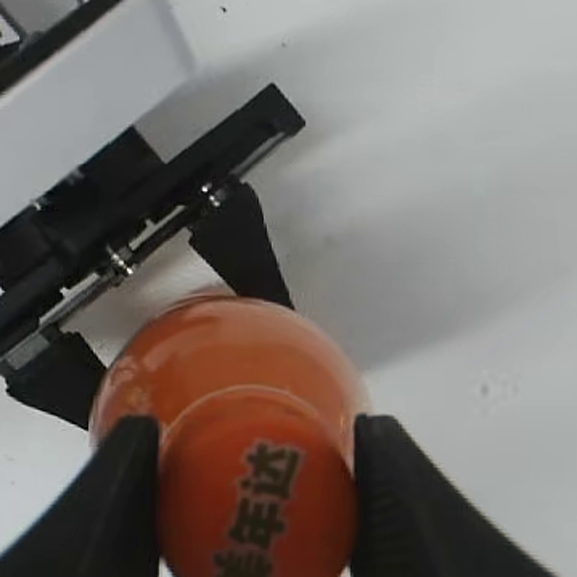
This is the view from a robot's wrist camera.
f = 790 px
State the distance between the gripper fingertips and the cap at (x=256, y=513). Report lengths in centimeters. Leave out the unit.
1.3
